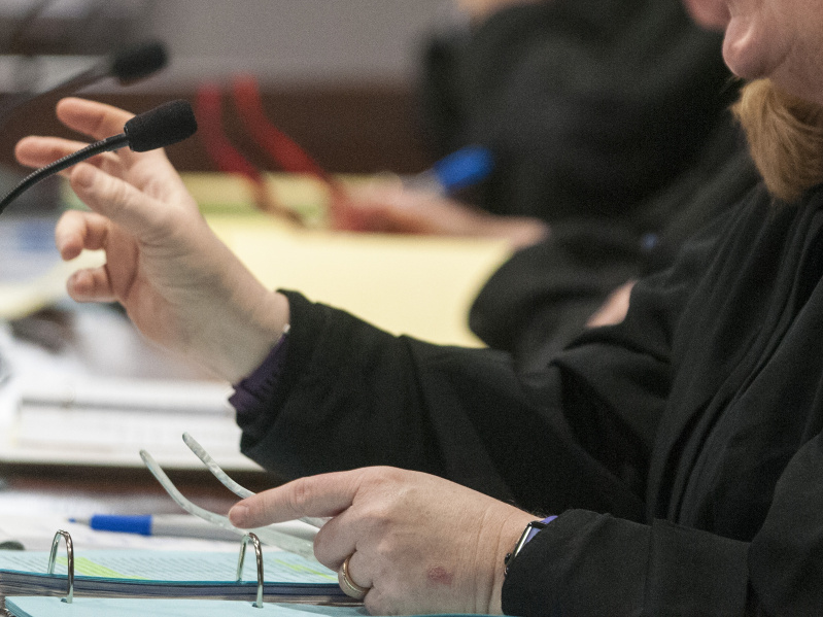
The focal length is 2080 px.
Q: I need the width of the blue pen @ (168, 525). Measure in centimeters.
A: About 1.3 cm across.
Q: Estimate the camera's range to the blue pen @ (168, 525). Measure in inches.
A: That's 47.4 in.
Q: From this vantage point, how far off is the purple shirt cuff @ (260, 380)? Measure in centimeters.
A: 121.0 cm from the camera.
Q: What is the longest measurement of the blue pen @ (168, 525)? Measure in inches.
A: Estimated 5.4 in.
